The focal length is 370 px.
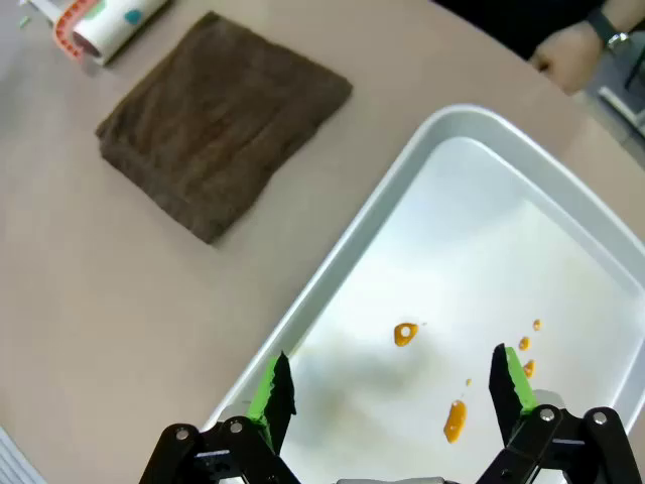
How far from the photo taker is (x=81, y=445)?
22.8 cm

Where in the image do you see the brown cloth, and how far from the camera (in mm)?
[222,121], 257 mm

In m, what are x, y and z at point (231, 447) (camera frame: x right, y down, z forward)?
(-0.023, 0.051, 0.086)

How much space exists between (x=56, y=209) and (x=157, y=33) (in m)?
0.190

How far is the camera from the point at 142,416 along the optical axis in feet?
0.763

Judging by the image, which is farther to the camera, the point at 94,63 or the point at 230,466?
the point at 94,63

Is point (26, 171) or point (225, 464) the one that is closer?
point (225, 464)

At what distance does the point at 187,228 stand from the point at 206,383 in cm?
10.9

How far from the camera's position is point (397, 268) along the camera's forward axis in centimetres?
24.7

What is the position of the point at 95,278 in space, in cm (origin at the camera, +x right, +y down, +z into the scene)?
(-17.3, 2.0, 25.0)

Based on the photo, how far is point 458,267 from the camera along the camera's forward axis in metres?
0.246

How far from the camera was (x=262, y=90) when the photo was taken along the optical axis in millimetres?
261

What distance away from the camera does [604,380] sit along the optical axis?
0.226m

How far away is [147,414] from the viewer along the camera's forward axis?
23.3 cm

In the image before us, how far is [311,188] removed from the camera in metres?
0.257

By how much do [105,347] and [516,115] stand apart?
380 millimetres

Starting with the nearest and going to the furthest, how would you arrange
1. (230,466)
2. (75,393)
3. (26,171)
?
1. (230,466)
2. (75,393)
3. (26,171)

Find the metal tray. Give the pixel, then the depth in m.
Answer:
(338, 264), 0.231 m

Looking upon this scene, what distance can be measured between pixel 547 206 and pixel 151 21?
40.2 centimetres

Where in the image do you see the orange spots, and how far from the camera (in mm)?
(405, 333), 239 mm
